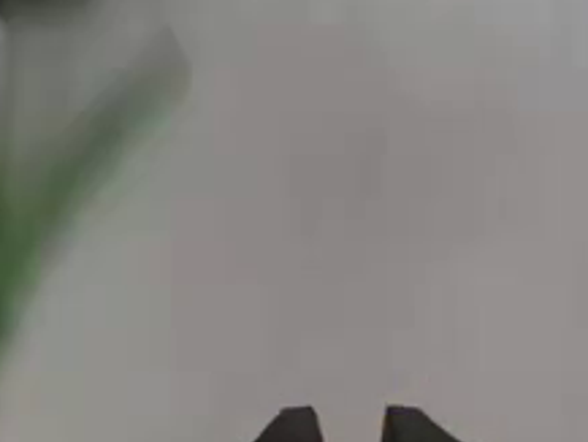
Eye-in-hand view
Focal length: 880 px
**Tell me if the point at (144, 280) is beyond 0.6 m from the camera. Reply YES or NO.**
NO.

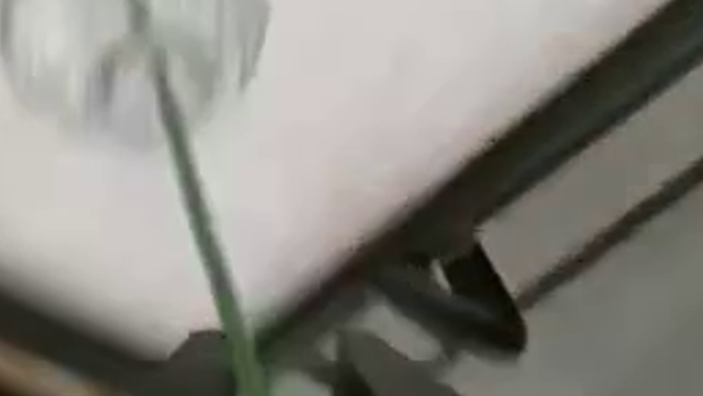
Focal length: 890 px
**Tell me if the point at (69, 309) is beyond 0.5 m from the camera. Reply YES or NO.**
NO.

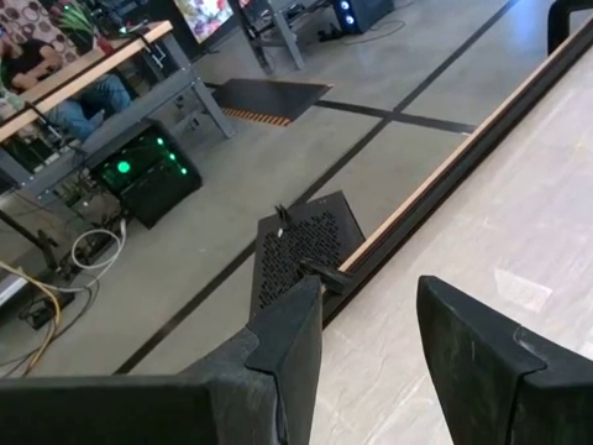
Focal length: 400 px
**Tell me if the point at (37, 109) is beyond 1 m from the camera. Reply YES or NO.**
YES.

